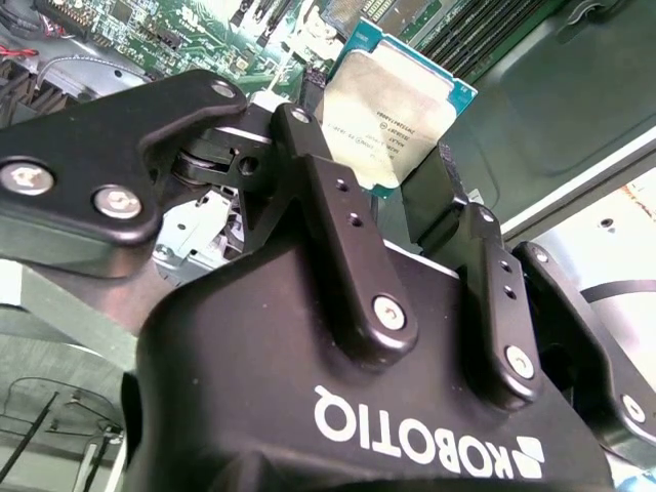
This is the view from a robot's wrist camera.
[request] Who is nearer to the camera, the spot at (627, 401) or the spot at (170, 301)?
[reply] The spot at (170, 301)
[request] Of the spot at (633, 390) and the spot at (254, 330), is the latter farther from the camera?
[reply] No
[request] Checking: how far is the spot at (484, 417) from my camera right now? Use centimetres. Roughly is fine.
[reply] 8 cm
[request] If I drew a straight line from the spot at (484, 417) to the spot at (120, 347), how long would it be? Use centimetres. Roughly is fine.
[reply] 7 cm
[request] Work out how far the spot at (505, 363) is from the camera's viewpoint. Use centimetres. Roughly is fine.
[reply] 8 cm
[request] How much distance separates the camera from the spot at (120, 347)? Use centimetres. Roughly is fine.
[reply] 7 cm
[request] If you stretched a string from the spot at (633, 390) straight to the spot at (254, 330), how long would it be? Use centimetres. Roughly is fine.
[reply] 9 cm
